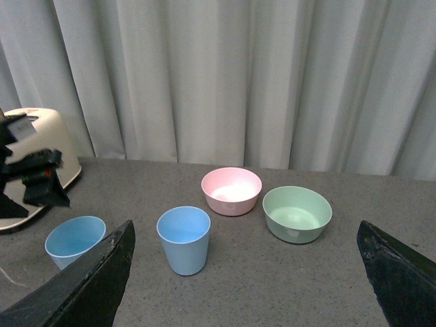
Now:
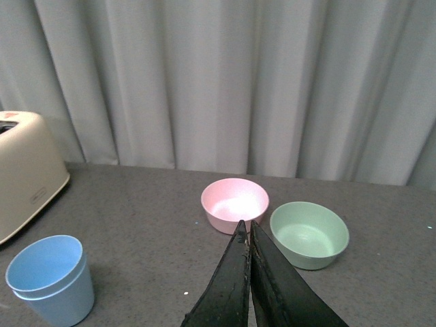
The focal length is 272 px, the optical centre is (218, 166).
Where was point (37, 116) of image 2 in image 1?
[55, 111]
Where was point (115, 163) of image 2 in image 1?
[122, 157]
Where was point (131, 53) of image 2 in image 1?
[138, 55]
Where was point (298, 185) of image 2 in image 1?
[290, 175]
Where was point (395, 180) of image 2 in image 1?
[380, 170]
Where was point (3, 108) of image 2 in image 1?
[20, 106]
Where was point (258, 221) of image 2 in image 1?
[252, 204]
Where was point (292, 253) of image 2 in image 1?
[281, 227]
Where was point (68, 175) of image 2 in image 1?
[80, 167]
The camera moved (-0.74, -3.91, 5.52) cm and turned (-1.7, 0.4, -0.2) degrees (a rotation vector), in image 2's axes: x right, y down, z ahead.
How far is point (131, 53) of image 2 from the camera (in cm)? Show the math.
In image 1: (138, 55)
Lens distortion: small
Corrected for the turn = (138, 55) rotated by (1.7, -0.4, 0.2) degrees = (135, 45)
Parallax in y = 45 - 53 = -8 px, too small to triangulate
Estimated depth ~ 49.0 cm
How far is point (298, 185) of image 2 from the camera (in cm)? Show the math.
In image 1: (290, 175)
Lens distortion: small
Corrected for the turn = (290, 175) rotated by (1.7, -0.4, 0.2) degrees = (288, 167)
Parallax in y = 167 - 185 = -18 px
Pixels from centre = 167 - 166 = 1 px
Depth = (focal length * move down - pixels from centre * move ahead) / parallax = (272 * (-3.91) - 1 * 5.52) / (-18) = (-1063.52 - 5.52) / (-18) = -1069.04 / (-18) = 59.4 cm
